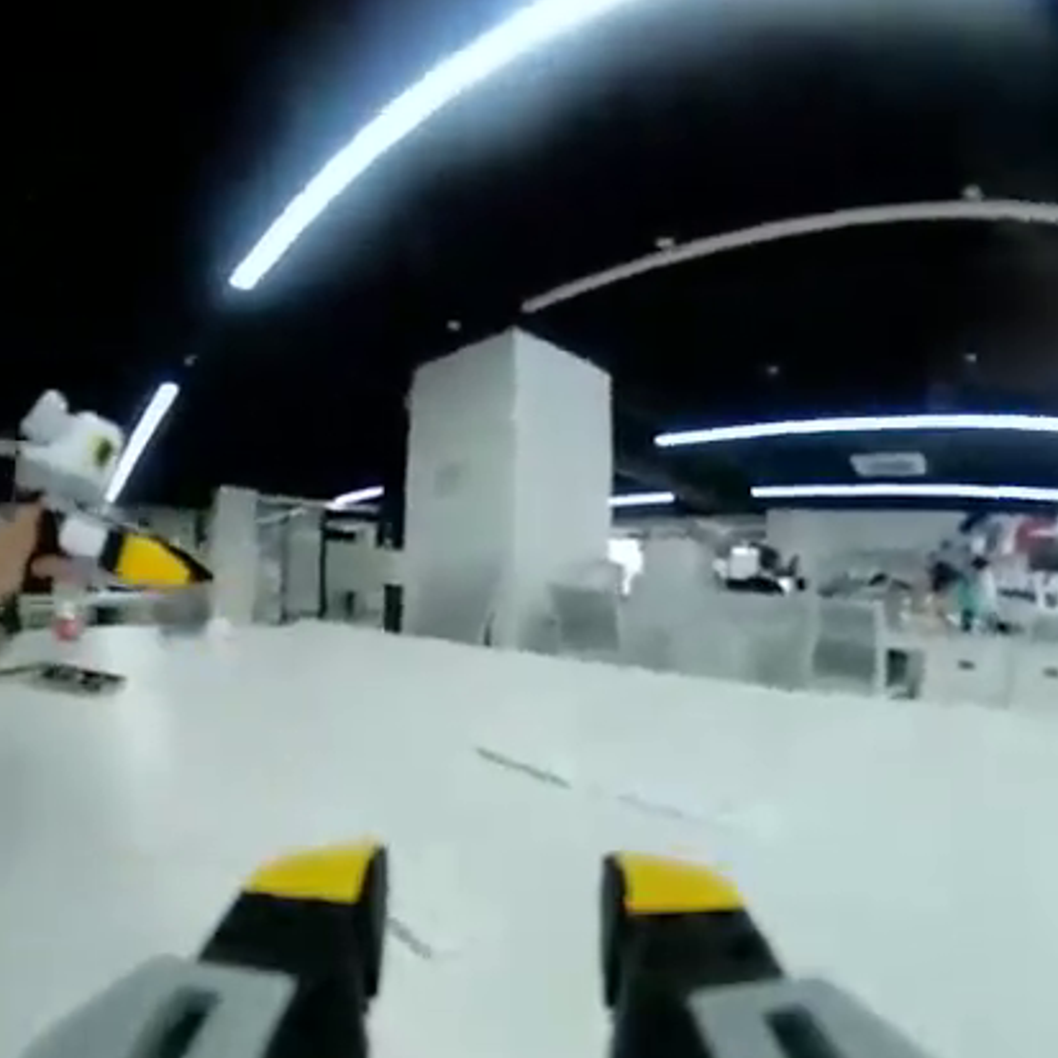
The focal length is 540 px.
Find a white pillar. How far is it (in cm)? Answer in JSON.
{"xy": [508, 480], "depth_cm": 277.5}
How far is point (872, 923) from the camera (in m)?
0.18
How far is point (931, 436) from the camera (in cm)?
336.3
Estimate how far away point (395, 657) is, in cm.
111.4
